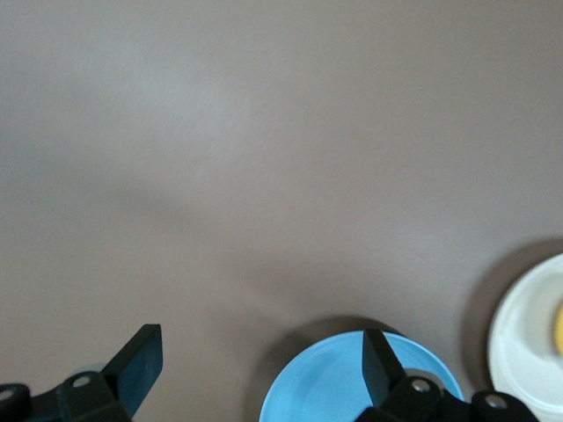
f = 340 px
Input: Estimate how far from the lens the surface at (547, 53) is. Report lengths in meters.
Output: 0.324
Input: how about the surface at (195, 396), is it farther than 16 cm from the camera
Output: Yep.
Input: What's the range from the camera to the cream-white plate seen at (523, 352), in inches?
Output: 13.2
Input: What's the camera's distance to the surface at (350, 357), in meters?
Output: 0.331
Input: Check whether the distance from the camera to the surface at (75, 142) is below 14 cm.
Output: Nope.
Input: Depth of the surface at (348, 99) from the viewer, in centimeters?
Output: 32.1
